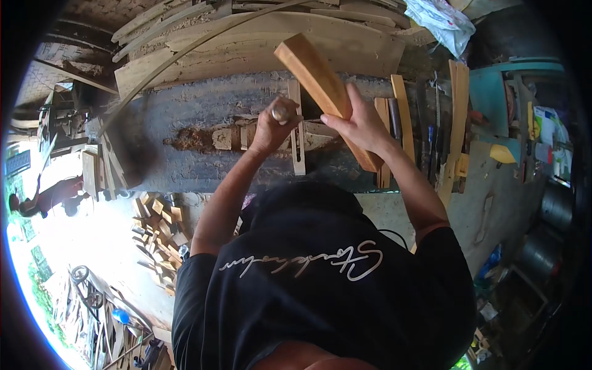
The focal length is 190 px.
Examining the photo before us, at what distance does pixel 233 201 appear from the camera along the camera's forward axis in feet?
1.150

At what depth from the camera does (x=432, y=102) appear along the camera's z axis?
515mm

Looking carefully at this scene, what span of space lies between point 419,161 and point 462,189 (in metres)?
0.307

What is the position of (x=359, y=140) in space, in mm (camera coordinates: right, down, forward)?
(101, -73, 288)

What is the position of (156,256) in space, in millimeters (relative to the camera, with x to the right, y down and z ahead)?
(-1393, 701, 1413)

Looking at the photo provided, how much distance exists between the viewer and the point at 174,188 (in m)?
0.602

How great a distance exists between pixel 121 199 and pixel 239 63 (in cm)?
171.4

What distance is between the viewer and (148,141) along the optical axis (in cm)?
55.8

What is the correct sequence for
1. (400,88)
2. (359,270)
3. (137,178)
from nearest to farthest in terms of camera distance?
(359,270) < (400,88) < (137,178)

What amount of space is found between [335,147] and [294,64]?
358 millimetres

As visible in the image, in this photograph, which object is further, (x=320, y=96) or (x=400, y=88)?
(x=400, y=88)

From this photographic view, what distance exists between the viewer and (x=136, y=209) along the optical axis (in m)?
1.265

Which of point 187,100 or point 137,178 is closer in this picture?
point 187,100

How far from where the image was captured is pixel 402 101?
1.673 feet

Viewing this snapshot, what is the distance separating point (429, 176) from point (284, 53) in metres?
0.619

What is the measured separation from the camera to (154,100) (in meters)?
0.518

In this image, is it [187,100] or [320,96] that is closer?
[320,96]

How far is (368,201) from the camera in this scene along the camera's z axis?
4.461 ft

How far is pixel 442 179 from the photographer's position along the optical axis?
56.0 centimetres

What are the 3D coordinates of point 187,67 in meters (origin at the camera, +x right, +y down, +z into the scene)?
(-0.594, -0.646, 0.762)

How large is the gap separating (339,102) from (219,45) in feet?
2.758

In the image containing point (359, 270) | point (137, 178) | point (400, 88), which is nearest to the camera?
point (359, 270)

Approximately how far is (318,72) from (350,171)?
0.376 m
